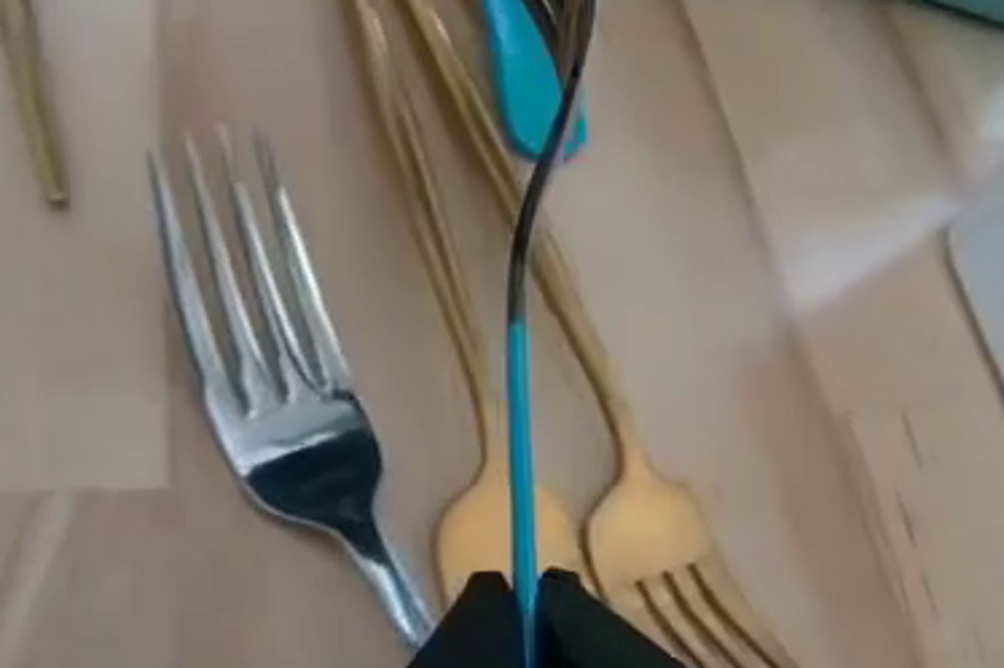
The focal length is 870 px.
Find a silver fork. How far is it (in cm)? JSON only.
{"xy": [285, 414], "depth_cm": 14.9}
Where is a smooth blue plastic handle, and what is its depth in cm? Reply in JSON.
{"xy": [524, 73], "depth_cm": 20.0}
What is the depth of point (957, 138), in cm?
25.2
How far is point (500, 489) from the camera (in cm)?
15.6
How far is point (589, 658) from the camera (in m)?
0.082
